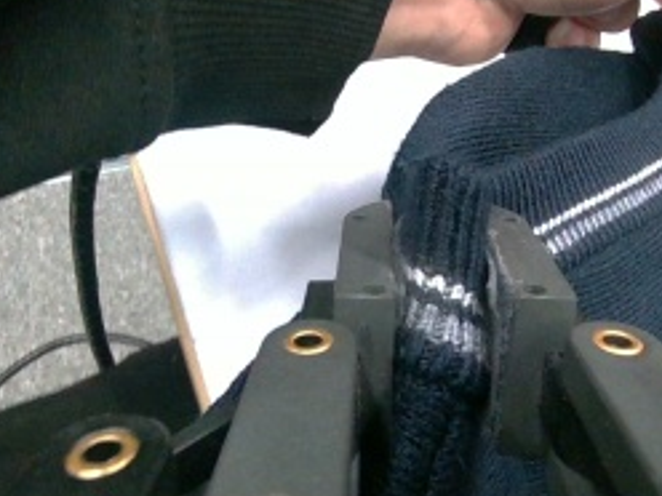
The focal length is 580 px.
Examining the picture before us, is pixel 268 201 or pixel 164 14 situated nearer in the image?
pixel 164 14

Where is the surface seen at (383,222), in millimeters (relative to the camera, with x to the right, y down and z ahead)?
(10, -5, 106)

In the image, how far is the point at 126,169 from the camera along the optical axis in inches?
44.31

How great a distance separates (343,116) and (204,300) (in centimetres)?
11.3

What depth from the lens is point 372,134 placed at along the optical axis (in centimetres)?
26.4

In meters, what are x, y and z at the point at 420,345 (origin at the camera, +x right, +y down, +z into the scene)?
(0.013, 0.014, 0.086)

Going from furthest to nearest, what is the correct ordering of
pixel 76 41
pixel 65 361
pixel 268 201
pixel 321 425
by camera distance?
1. pixel 65 361
2. pixel 268 201
3. pixel 76 41
4. pixel 321 425

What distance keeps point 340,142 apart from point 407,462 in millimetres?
192

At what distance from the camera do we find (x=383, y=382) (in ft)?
0.268

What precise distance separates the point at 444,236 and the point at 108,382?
209mm

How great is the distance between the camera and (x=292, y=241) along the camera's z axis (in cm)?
22.6

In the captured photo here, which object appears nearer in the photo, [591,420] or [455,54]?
[591,420]

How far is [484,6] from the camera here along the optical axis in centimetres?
15.4

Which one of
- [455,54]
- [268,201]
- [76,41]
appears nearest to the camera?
[76,41]

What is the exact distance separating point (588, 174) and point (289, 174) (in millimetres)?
138

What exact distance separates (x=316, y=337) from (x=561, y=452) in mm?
36

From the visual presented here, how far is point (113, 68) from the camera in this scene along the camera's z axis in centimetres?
11.0

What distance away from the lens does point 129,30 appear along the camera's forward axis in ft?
0.350

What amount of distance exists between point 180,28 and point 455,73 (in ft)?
0.713

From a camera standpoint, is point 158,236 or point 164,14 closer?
point 164,14

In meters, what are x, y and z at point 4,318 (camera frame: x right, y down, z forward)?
(-0.501, 0.109, 0.944)

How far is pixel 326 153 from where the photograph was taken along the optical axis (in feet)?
0.836

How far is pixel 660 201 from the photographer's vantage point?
0.145 meters
